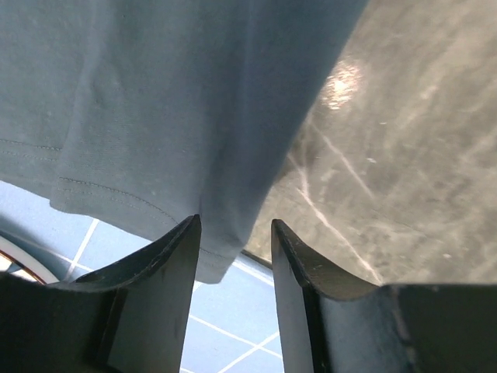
The depth at the t-shirt at (152,113) is 0.14m.
The sideways correction needed to align the end effector with the t-shirt at (152,113) is 0.04m to the left.
